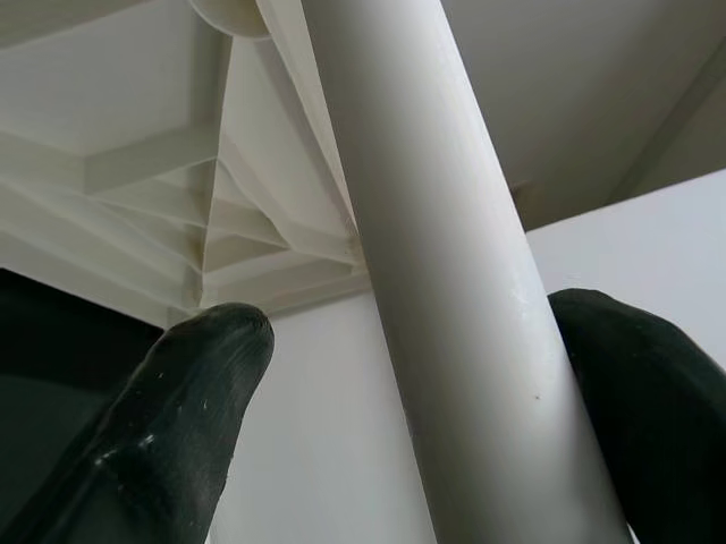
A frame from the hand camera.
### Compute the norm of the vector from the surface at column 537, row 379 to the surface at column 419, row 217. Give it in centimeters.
3.2 cm

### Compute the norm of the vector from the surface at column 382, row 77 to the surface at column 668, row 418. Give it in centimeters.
7.1 cm

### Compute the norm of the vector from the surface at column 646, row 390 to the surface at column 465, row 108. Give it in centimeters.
5.6 cm

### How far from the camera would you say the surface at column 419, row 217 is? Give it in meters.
0.078 m

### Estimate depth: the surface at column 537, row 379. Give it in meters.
0.070 m

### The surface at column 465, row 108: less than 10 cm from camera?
yes

